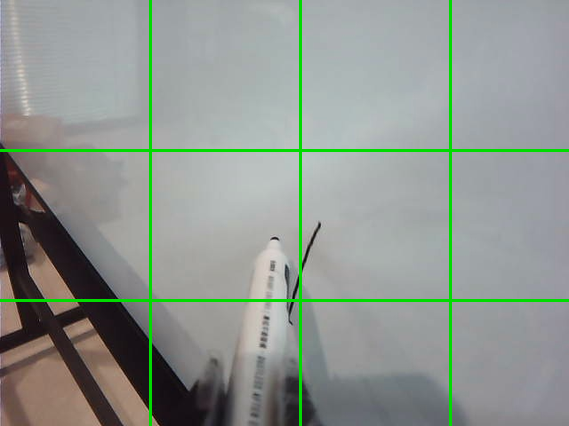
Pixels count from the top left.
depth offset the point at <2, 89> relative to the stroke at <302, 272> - 47 cm.
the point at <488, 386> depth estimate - 15 cm.
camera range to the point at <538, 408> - 14 cm.
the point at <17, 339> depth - 111 cm.
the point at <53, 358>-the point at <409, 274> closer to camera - The point at <409, 274>.
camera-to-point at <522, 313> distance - 14 cm.
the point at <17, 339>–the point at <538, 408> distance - 132 cm.
